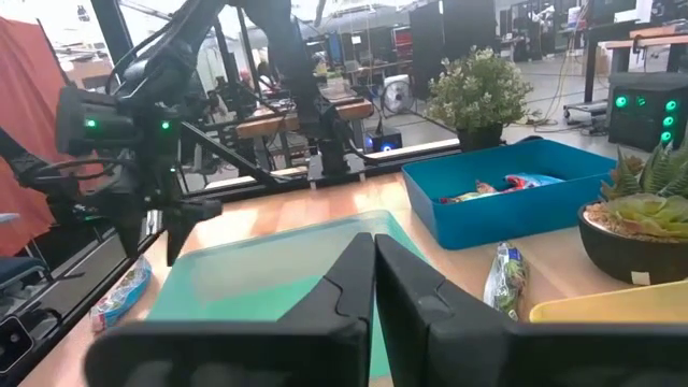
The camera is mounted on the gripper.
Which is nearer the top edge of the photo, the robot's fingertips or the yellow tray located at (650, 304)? The robot's fingertips are closer to the top edge than the yellow tray located at (650, 304).
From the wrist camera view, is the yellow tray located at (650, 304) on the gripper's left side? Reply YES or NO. NO.
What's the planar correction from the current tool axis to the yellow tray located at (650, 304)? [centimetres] Go 20.0 centimetres right and 9.9 centimetres down.
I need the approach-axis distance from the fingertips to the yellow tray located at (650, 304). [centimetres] About 10.1 centimetres along the axis.
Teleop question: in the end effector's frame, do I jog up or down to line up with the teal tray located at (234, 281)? The gripper should go down.
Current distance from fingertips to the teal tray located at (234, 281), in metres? Something like 0.364 metres.
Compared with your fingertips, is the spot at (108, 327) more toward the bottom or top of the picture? The spot at (108, 327) is nearer the bottom of the picture than the fingertips.
